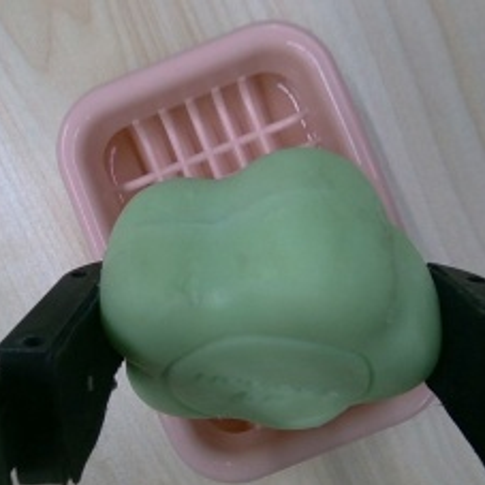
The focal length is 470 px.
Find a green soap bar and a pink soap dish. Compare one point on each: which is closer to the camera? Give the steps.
Green soap bar: pixel (270, 300), depth ≈ 6.7 cm
Pink soap dish: pixel (244, 99), depth ≈ 14.1 cm
Depths: 6.7 < 14.1
Answer: green soap bar
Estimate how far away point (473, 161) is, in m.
0.161
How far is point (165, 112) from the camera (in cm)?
13.9
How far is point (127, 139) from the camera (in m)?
0.141
